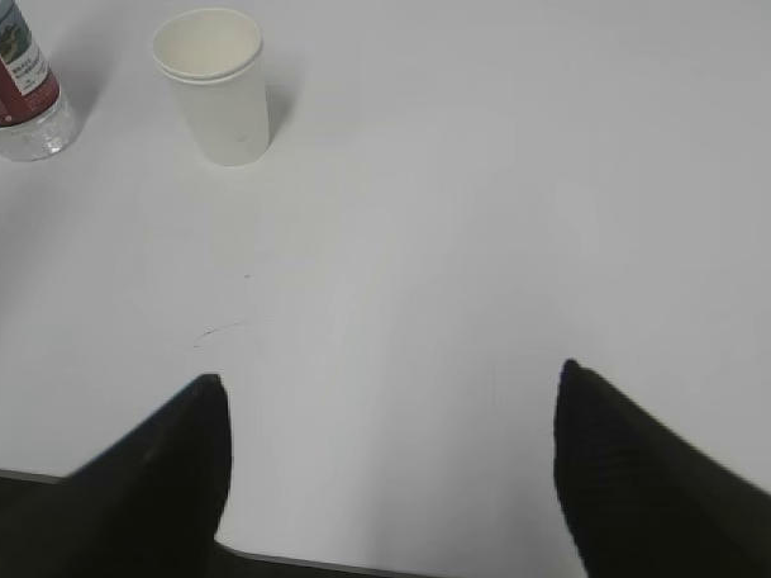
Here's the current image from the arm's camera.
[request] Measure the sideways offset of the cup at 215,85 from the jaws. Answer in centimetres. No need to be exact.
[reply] left 11 centimetres
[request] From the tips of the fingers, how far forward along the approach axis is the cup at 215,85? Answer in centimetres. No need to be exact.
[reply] 32 centimetres
